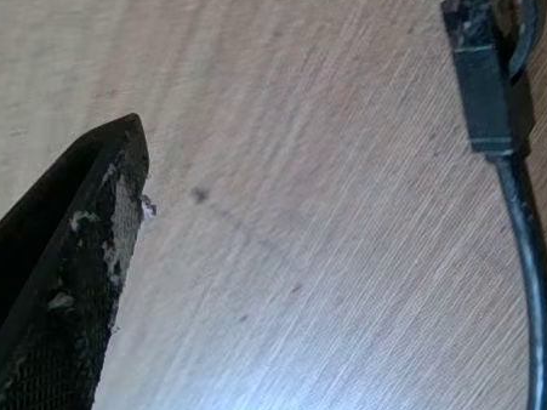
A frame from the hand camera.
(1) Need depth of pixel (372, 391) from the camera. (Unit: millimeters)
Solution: 206 millimeters
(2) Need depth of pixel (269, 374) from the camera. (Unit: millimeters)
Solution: 212 millimeters
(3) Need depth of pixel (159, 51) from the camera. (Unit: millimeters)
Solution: 175 millimeters
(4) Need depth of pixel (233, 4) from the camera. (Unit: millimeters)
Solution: 165 millimeters
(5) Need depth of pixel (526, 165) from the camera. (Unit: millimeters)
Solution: 162 millimeters
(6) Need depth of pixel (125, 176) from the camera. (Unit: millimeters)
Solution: 117 millimeters
